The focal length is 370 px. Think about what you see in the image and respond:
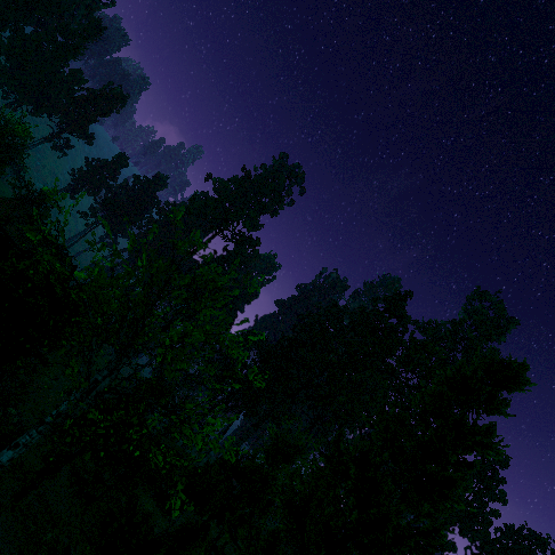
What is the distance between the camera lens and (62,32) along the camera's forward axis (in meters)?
67.4

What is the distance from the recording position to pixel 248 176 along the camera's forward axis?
74.9m

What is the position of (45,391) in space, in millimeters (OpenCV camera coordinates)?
(-20772, 10117, 31592)

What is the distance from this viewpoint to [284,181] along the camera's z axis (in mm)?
76711

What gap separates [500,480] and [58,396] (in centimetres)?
6405

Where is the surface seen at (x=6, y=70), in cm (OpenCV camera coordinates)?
(-4912, -3747, 6256)

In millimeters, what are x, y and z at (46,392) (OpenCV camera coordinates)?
(-20710, 10238, 31661)

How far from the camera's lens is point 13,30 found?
64.9 metres

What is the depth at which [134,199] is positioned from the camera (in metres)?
75.2

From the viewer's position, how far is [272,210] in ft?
257

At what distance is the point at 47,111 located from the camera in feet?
231

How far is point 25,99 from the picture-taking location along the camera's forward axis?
228 ft

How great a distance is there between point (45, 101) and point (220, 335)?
81.2 m

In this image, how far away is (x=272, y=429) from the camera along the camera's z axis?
2087 inches
